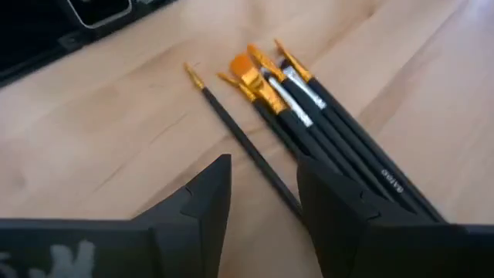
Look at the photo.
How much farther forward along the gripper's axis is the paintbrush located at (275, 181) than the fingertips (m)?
Approx. 0.008 meters.
